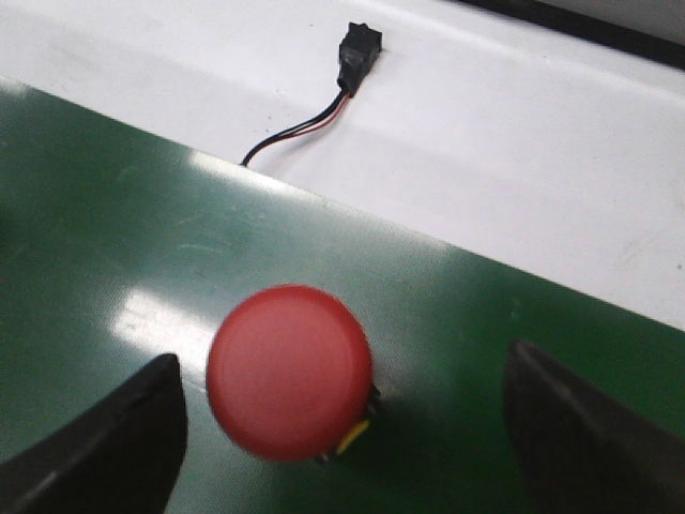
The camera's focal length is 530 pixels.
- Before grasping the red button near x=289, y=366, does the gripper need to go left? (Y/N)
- Y
